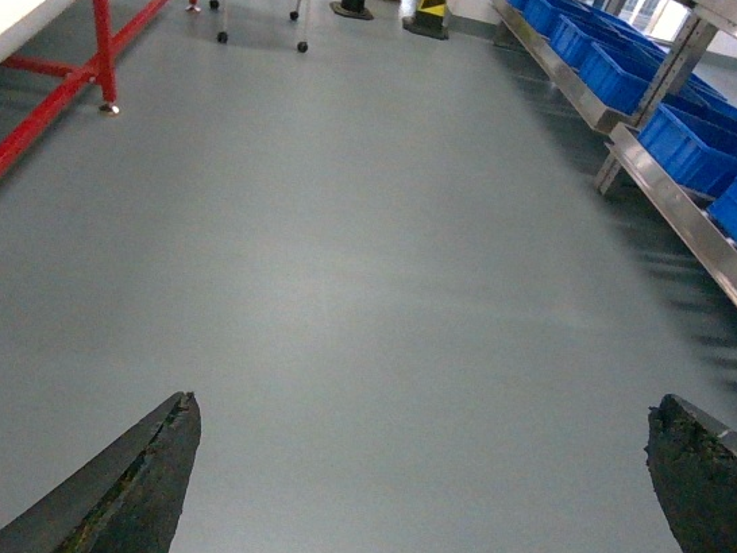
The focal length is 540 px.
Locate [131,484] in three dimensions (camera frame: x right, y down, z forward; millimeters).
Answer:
(-34, 30, 76)

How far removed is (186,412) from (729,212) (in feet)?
6.863

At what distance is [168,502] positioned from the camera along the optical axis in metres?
0.088

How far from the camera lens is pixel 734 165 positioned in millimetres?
1892

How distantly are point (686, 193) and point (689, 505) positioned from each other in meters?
2.135

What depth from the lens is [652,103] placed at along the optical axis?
7.455 feet

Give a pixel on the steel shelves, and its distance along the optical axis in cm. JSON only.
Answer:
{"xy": [680, 196], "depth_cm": 184.3}

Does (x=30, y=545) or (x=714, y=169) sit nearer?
(x=30, y=545)

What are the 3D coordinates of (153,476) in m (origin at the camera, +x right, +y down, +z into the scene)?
(-0.033, 0.031, 0.082)

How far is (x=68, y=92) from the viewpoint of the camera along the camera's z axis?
6.279 feet

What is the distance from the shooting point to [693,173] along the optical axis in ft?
6.238

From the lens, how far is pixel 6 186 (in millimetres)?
1669

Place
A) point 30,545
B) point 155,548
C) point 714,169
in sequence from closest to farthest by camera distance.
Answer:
point 30,545 < point 155,548 < point 714,169

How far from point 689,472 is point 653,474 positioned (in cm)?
1.1

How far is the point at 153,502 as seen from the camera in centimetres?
8.3

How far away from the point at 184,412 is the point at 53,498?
0.083ft

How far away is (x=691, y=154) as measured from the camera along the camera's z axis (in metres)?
1.880
